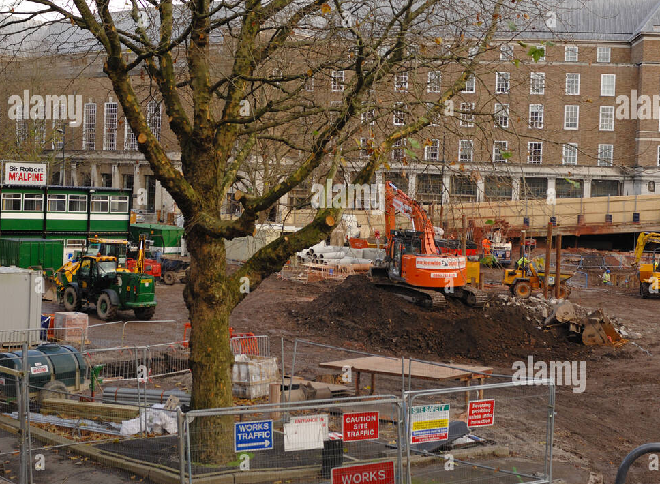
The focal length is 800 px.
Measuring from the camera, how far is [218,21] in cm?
1055

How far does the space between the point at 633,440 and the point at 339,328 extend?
43.9 feet

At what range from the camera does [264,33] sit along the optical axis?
59.4 feet

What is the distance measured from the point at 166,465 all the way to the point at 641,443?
9292 millimetres

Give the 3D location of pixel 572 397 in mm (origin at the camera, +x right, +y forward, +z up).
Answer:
(5860, 19171, -3766)

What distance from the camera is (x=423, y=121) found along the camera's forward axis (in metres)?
10.1

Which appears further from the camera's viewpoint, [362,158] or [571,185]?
[362,158]

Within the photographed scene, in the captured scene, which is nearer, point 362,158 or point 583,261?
point 362,158

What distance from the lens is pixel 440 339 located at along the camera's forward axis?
2545 centimetres

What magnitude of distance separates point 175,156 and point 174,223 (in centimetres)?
638

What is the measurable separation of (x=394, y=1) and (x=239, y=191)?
13.7 feet

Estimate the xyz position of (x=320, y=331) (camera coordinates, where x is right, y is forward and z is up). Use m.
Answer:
(-0.34, 27.66, -3.11)

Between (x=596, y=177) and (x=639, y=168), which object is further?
(x=596, y=177)

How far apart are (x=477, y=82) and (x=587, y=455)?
285 inches

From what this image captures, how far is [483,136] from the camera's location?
1075cm

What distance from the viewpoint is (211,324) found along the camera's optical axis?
11.2 metres

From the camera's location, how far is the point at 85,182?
259ft

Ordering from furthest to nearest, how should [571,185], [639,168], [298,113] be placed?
[639,168] > [298,113] > [571,185]

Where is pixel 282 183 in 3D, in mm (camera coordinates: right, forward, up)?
(-627, 10545, 773)

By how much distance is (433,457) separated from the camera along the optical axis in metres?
12.1

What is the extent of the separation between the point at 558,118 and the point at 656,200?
12.2m

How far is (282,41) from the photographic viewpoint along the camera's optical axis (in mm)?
11216

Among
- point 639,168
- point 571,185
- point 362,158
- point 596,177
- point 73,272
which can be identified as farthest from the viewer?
point 596,177
